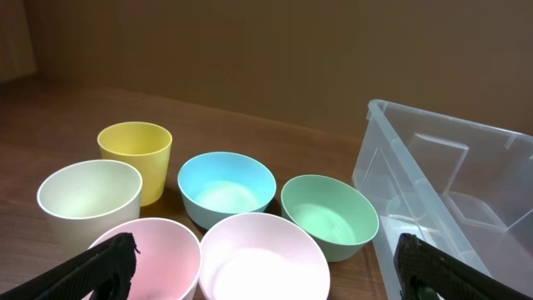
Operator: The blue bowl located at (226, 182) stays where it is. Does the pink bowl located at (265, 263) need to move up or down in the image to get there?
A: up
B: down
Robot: A
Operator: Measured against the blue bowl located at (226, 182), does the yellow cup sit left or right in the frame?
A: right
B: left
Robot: B
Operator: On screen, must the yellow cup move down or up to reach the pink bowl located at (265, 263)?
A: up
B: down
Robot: B
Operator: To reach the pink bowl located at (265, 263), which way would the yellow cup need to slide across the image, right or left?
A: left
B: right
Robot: B
